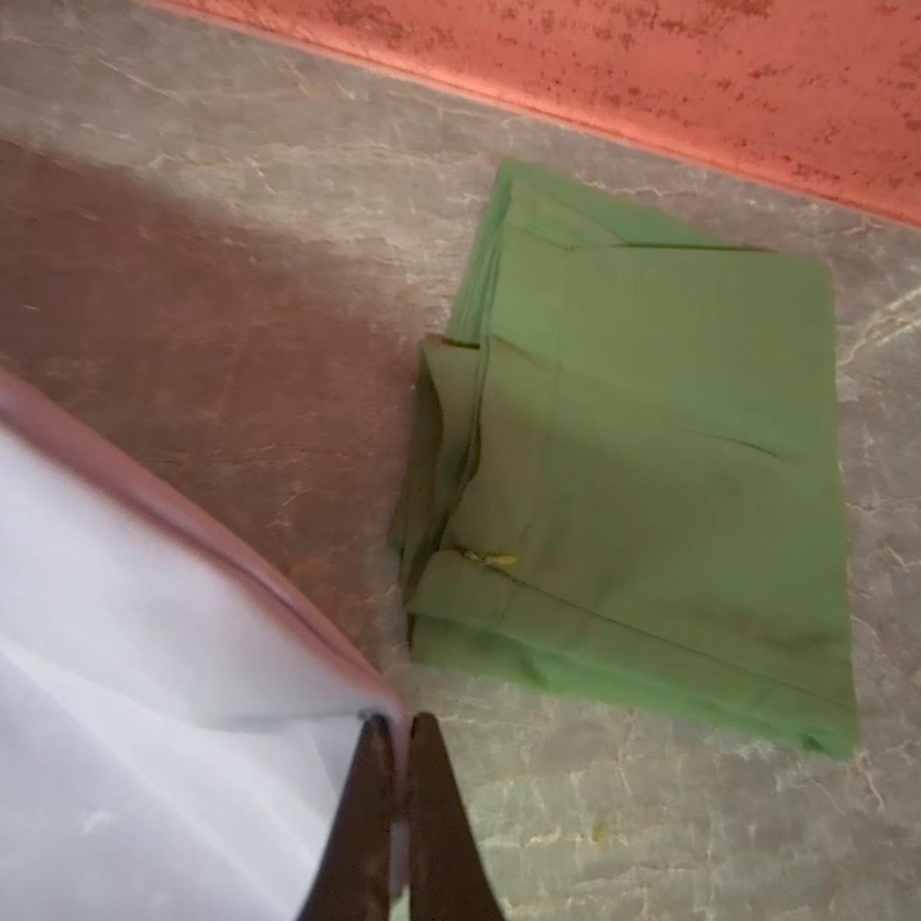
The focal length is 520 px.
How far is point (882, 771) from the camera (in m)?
0.244
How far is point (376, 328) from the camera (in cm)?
28.4
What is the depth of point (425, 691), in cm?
23.3
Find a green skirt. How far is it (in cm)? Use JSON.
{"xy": [645, 484], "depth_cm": 23.7}
